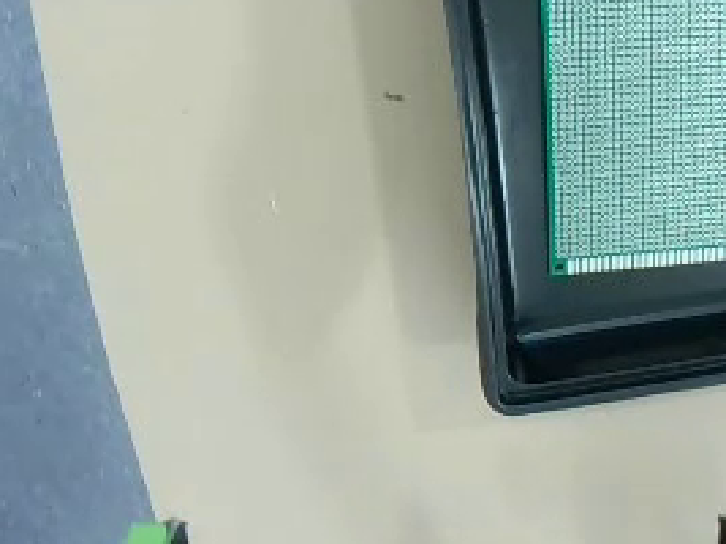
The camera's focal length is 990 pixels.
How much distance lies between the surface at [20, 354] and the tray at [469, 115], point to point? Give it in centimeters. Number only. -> 125.3
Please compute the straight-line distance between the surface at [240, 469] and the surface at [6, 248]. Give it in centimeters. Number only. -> 105.5
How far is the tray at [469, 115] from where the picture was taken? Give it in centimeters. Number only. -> 27.2
